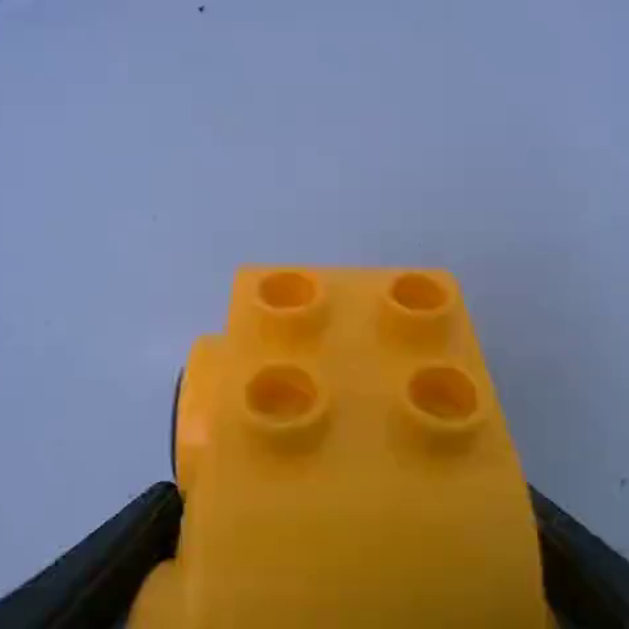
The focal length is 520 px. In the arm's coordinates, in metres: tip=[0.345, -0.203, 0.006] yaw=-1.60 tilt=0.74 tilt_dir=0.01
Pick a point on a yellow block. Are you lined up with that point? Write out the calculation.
Yellow block: at (351, 481)
Going straight down, the gripper lands at: (343, 509)
Offset right in the image ≈ 0.002 m
Offset up in the image ≈ 0.005 m
Image right, in the arm's axes = (cos(yaw), sin(yaw)) = (cos(-1.60), sin(-1.60)) = (-0.029, -1.000)
Image up, in the arm's axes = (-sin(yaw), cos(yaw)) = (1.000, -0.029)
Move = offset right * image right + offset up * image up = 0.002 * (-0.029, -1.000) + 0.005 * (1.000, -0.029) = (0.005, -0.002) m
New position = tip + move = (0.345, -0.203) + (0.005, -0.002) = (0.350, -0.205) m
Length of the move = sqrt(0.005^2 + (-0.002)^2) = 0.005 m
Lined up (within 0.02 m)? 0.005 < 0.02, so yes
